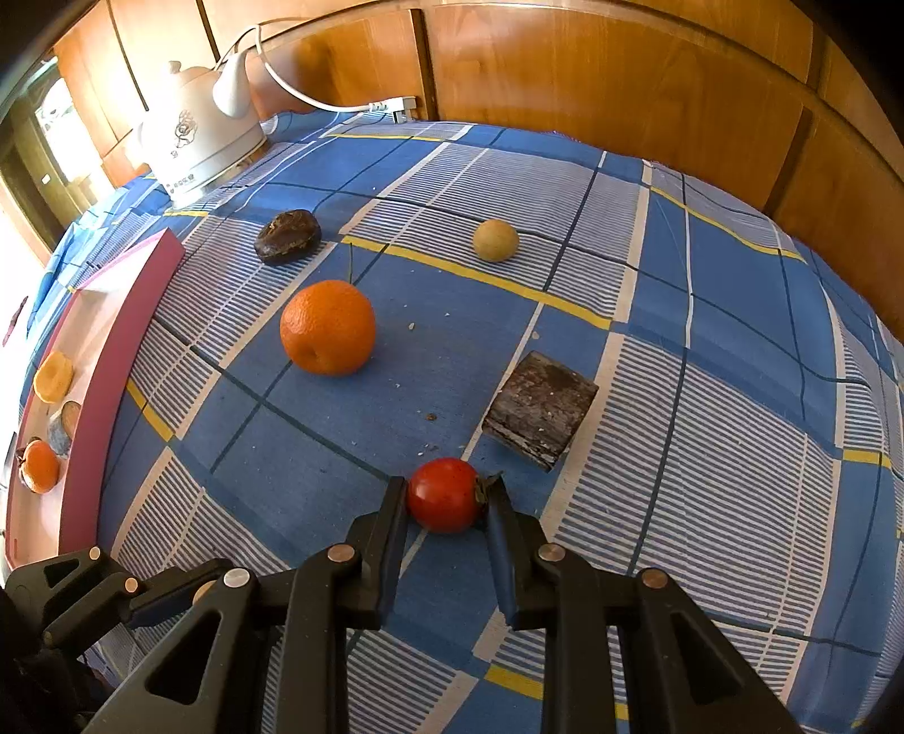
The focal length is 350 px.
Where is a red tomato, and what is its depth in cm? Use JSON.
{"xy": [444, 494], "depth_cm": 10.4}
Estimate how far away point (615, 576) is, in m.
0.071
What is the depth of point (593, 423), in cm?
12.9
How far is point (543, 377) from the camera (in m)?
0.105
